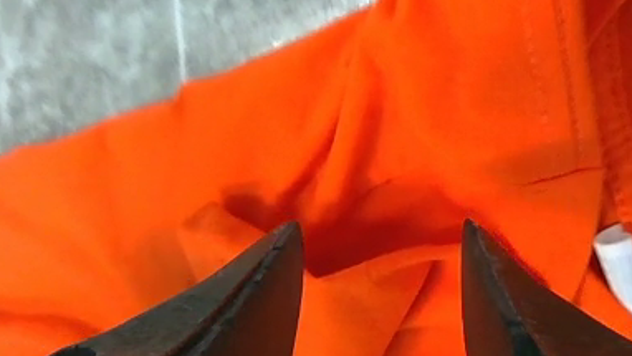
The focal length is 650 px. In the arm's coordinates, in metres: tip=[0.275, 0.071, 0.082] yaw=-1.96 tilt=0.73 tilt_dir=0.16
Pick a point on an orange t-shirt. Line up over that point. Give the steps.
Orange t-shirt: pixel (406, 96)
Spot straight below the gripper: (455, 182)
Offset right in the picture ≈ -0.013 m
Offset up in the picture ≈ 0.025 m
Picture right, in the arm's axes = (cos(yaw), sin(yaw)) = (cos(-1.96), sin(-1.96)) = (-0.379, -0.925)
Picture up, in the arm's axes = (-sin(yaw), cos(yaw)) = (0.925, -0.379)
Move = offset right · picture right + offset up · picture up = -0.013 · (-0.379, -0.925) + 0.025 · (0.925, -0.379) = (0.028, 0.003) m
Target = tip + move = (0.275, 0.071) + (0.028, 0.003) = (0.303, 0.074) m
Distance to move = √(0.028² + 0.003²) = 0.028 m
Lined up before the move (within 0.02 m)? 0.028 ≥ 0.02, so no
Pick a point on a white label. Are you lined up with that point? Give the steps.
White label: pixel (624, 270)
Spot straight below the gripper: (455, 182)
Offset right in the picture ≈ 0.049 m
Offset up in the picture ≈ -0.021 m
Picture right, in the arm's axes = (cos(yaw), sin(yaw)) = (cos(-1.96), sin(-1.96)) = (-0.379, -0.925)
Picture up, in the arm's axes = (-sin(yaw), cos(yaw)) = (0.925, -0.379)
Move = offset right · picture right + offset up · picture up = 0.049 · (-0.379, -0.925) + (-0.021) · (0.925, -0.379) = (-0.038, -0.037) m
Target = tip + move = (0.275, 0.071) + (-0.038, -0.037) = (0.237, 0.034) m
Distance to move = √((-0.038)² + (-0.037)²) = 0.053 m
Lined up (within 0.02 m)? 0.053 ≥ 0.02, so no
